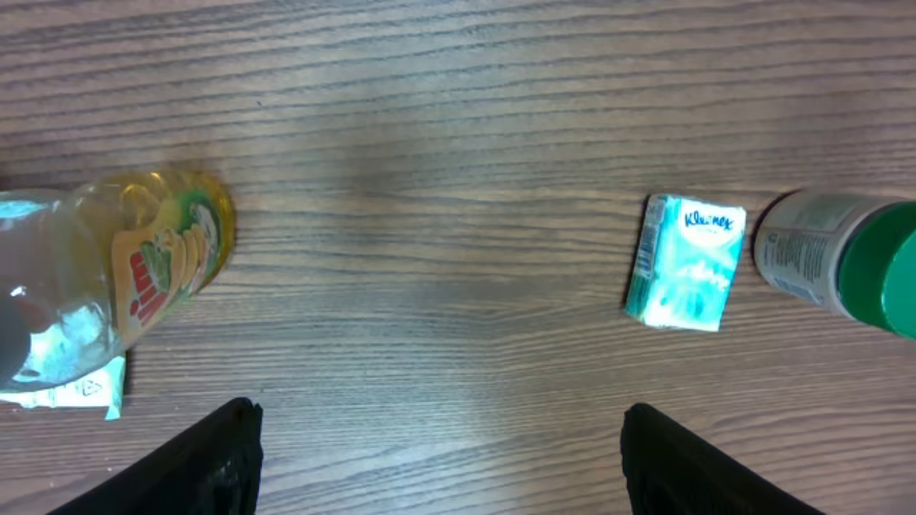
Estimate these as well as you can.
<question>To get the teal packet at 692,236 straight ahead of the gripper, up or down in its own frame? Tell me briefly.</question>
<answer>You'd move down.</answer>
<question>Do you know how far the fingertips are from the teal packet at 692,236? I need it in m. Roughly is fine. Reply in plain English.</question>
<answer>Straight-line range from the fingertips to the teal packet at 692,236: 0.22 meters.</answer>
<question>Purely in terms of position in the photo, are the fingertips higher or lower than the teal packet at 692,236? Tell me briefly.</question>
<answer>The fingertips are lower in the photo.</answer>
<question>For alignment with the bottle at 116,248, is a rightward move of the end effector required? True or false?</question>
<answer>false</answer>
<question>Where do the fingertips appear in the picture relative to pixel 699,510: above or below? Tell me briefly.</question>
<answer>The fingertips appear above pixel 699,510 in the picture.</answer>
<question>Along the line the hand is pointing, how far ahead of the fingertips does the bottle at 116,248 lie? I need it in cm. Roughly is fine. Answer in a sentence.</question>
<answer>The along-axis distance from the fingertips to the bottle at 116,248 works out to 6 centimeters.</answer>
